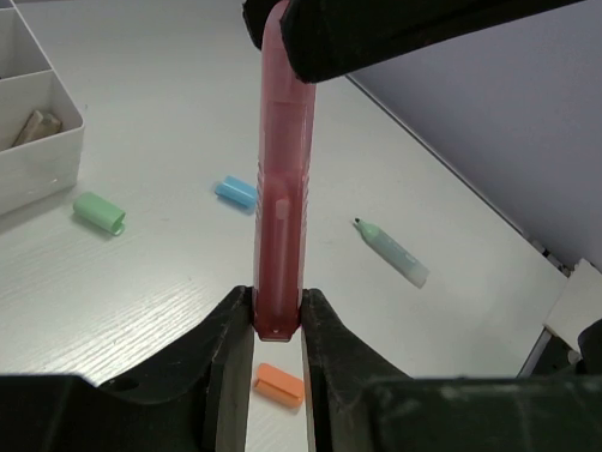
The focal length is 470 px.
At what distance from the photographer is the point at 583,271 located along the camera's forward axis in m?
0.664

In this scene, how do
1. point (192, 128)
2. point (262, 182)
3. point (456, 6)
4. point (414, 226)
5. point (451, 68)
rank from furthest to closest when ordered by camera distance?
point (451, 68)
point (414, 226)
point (192, 128)
point (262, 182)
point (456, 6)

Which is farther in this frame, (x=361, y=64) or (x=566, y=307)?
(x=566, y=307)

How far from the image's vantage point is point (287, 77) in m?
0.106

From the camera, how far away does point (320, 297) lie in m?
0.130

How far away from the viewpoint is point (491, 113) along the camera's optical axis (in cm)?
69.5

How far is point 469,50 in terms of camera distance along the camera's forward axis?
68.2 centimetres

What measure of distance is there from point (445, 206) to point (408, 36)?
581 mm

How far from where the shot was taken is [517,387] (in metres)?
0.034

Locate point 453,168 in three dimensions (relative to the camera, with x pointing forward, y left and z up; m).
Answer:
(0.762, -0.246, 0.092)

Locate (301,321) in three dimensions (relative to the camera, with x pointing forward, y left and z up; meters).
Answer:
(0.109, 0.000, -0.022)

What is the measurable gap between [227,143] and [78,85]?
170 mm

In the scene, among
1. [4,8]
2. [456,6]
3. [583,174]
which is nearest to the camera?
[456,6]

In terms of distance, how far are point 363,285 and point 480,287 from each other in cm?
16.8

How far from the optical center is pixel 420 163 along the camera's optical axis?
0.686 meters

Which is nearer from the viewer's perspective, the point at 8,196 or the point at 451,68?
the point at 8,196

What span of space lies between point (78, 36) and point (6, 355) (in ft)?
1.328

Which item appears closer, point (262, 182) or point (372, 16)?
point (372, 16)

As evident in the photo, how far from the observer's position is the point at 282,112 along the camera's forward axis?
0.108 metres

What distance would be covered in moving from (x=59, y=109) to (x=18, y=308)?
170mm

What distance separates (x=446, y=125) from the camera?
74.4cm

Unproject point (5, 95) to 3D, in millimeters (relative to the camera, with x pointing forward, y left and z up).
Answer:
(360, 228, 101)

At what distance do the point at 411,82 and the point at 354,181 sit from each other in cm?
25.8
